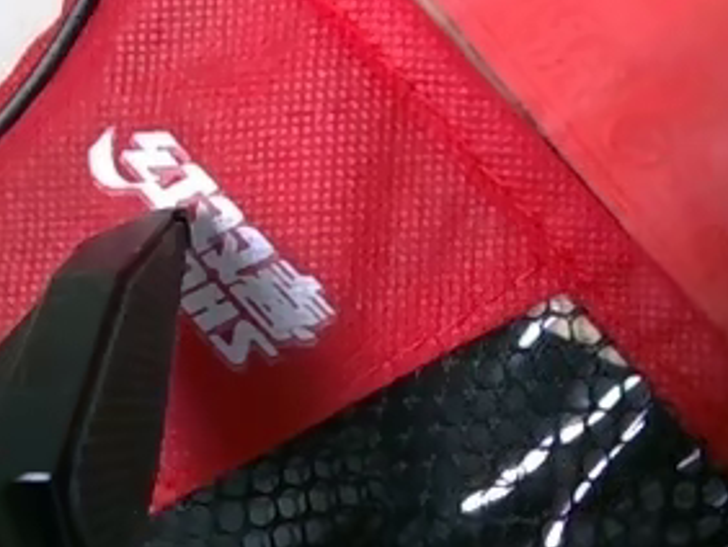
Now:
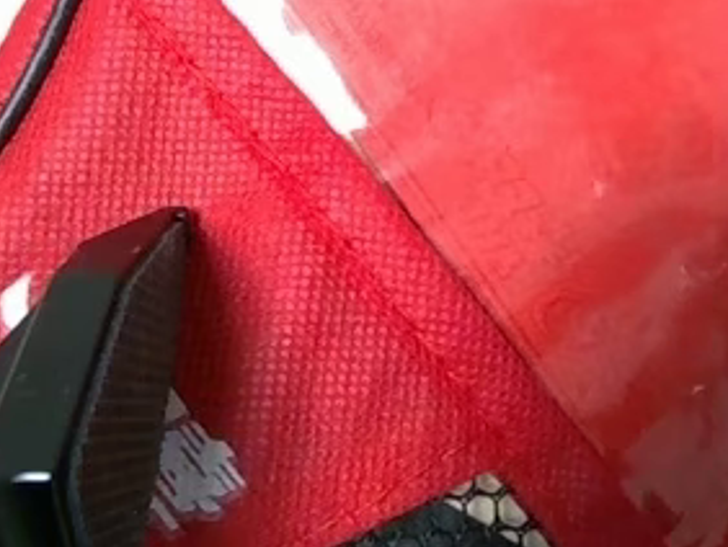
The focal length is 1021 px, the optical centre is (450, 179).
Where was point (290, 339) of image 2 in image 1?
[365, 178]
